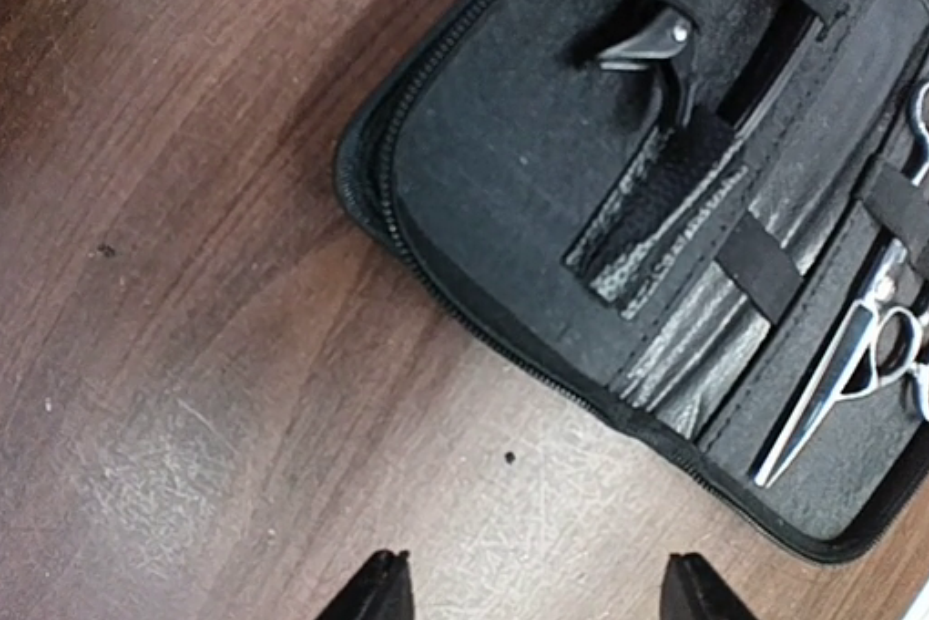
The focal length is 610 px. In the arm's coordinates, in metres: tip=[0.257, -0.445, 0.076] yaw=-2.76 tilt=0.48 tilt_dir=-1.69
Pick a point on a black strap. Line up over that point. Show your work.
Black strap: pixel (893, 201)
Where the gripper would land: (477, 465)
Offset right in the picture ≈ 0.133 m
Offset up in the picture ≈ 0.074 m
Picture right, in the arm's axes = (cos(yaw), sin(yaw)) = (cos(-2.76), sin(-2.76)) = (-0.928, -0.372)
Picture up, in the arm's axes = (-sin(yaw), cos(yaw)) = (0.372, -0.928)
Move = offset right * picture right + offset up * picture up = 0.133 * (-0.928, -0.372) + 0.074 * (0.372, -0.928) = (-0.096, -0.118) m
New position = tip + move = (0.257, -0.445) + (-0.096, -0.118) = (0.161, -0.563) m
Length of the move = sqrt((-0.096)^2 + (-0.118)^2) = 0.152 m
Lined up already (within 0.02 m)? 0.152 >= 0.02, so no
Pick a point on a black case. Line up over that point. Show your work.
Black case: pixel (498, 146)
Where the gripper would land: (477, 465)
Offset right in the picture ≈ 0.004 m
Offset up in the picture ≈ 0.082 m
Picture right, in the arm's axes = (cos(yaw), sin(yaw)) = (cos(-2.76), sin(-2.76)) = (-0.928, -0.372)
Picture up, in the arm's axes = (-sin(yaw), cos(yaw)) = (0.372, -0.928)
Move = offset right * picture right + offset up * picture up = 0.004 * (-0.928, -0.372) + 0.082 * (0.372, -0.928) = (0.027, -0.078) m
New position = tip + move = (0.257, -0.445) + (0.027, -0.078) = (0.284, -0.523) m
Length of the move = sqrt(0.027^2 + (-0.078)^2) = 0.083 m
Lined up already (within 0.02 m)? 0.083 >= 0.02, so no
